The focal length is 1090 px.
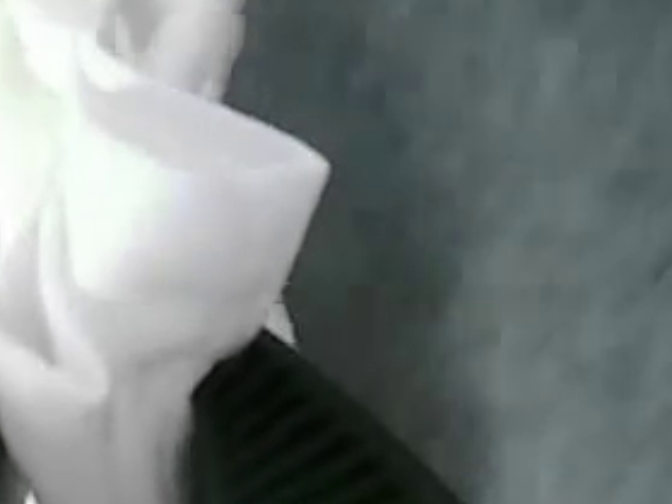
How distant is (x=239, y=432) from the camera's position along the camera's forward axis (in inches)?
4.18

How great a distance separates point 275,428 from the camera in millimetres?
107

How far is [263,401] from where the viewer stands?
11.0cm

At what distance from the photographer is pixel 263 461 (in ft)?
0.335
